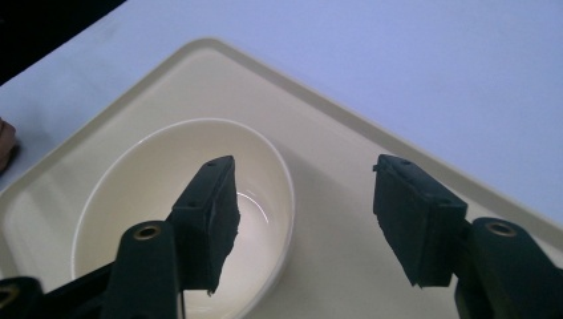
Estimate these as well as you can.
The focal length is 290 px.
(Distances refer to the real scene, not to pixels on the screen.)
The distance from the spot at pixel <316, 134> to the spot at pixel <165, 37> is 9 in.
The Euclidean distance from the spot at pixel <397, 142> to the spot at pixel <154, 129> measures 8 in.
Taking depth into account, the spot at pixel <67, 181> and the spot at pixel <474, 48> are 15 in apart.
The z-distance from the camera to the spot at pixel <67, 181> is 10 in.
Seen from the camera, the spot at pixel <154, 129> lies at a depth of 11 in.
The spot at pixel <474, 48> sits 9 in from the camera.
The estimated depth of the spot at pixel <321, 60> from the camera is 11 in.
